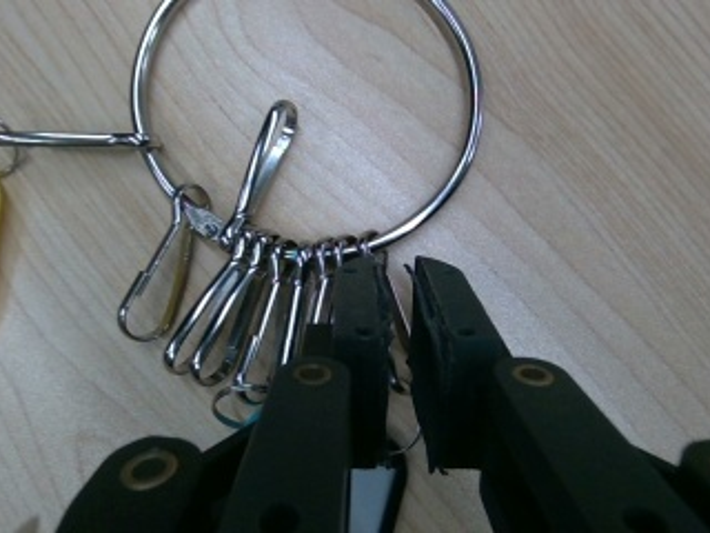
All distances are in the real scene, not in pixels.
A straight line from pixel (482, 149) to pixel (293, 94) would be 5.0 centimeters long.
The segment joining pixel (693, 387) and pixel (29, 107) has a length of 18.0 centimeters.
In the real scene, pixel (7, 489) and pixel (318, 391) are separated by 9.8 centimeters, point to point.
